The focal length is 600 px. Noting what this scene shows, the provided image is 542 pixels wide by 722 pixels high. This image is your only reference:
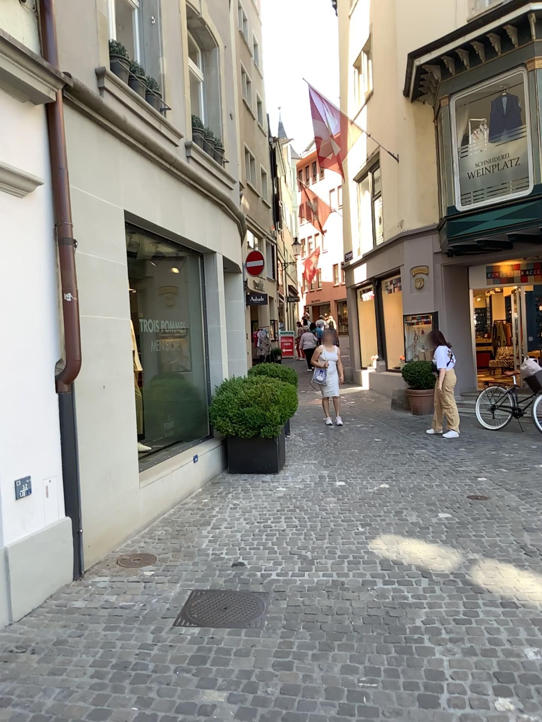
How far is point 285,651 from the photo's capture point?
10.0ft

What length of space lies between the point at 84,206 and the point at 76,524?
229 cm

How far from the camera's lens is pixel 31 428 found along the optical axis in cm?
370

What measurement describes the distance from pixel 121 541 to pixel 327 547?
63.4 inches

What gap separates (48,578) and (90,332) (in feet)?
5.69

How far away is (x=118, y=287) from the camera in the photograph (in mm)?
4812

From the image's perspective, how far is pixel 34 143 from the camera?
3.77 m

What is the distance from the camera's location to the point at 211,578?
158 inches

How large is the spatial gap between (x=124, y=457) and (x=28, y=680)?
2062mm

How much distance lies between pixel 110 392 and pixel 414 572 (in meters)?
2.58

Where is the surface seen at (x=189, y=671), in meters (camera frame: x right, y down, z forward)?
(-0.40, 1.51, 2.90)

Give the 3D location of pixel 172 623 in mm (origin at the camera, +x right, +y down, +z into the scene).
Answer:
(-565, 1498, 3402)

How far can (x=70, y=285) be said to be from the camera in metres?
3.96

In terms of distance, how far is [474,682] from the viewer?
274cm

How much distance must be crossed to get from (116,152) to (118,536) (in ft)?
10.1

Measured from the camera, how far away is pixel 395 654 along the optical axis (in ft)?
9.85

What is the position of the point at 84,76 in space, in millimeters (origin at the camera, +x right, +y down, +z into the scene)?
(-1384, -2089, 4438)

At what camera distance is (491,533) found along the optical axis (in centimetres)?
461
